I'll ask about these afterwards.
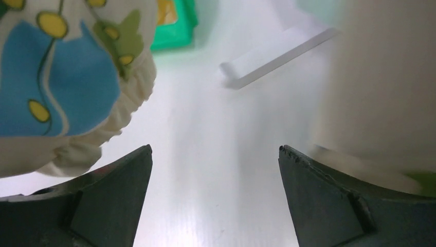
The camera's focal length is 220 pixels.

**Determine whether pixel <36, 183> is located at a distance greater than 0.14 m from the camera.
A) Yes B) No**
A)

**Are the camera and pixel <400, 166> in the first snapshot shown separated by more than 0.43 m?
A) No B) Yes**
A)

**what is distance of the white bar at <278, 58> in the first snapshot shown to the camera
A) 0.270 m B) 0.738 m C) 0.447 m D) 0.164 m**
A)

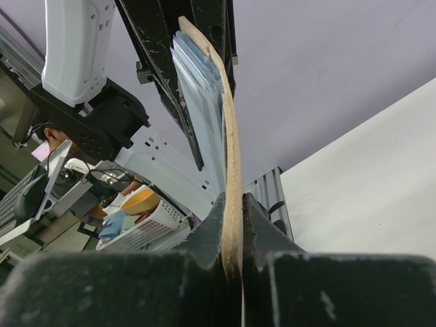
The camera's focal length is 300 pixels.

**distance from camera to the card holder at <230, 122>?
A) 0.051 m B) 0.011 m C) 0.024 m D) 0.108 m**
D)

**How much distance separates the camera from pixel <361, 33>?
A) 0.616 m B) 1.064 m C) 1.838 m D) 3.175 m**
A)

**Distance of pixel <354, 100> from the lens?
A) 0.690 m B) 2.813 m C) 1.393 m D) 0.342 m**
A)

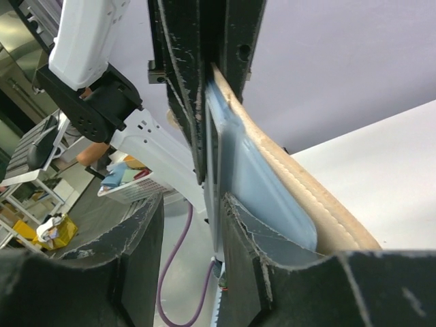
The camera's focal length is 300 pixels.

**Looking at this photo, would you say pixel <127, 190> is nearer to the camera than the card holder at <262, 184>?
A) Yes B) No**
B)

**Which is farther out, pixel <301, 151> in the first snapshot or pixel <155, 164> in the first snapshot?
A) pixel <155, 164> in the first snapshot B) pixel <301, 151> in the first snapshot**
A)

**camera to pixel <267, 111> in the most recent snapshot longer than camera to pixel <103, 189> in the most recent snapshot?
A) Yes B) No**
B)

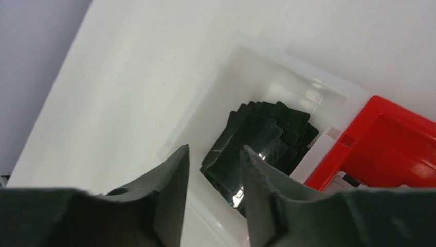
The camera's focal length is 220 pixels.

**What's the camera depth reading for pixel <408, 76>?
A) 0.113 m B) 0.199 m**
B)

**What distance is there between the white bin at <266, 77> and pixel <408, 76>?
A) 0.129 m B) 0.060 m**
A)

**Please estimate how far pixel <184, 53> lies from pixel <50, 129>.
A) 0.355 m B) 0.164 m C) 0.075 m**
A)

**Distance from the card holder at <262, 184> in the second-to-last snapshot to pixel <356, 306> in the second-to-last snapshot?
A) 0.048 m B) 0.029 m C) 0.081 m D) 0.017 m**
C)

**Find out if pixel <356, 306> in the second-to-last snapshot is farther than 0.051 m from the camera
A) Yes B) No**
B)

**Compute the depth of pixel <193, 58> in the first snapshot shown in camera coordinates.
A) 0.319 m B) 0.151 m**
A)

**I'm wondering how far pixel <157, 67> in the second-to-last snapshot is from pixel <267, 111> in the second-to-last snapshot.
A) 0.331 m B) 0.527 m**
B)

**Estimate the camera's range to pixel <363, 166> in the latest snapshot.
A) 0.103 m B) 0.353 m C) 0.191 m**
C)

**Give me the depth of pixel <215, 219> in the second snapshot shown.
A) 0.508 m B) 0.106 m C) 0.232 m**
B)

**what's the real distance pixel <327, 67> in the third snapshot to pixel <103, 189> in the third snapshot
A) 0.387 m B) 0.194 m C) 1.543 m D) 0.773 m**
D)

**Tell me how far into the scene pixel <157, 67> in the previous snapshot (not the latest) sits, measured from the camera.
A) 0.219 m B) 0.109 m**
A)

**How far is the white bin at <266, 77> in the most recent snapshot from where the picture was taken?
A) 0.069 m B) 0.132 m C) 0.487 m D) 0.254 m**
D)

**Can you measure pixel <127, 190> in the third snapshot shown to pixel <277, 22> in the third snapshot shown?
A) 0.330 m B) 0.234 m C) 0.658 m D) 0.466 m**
C)

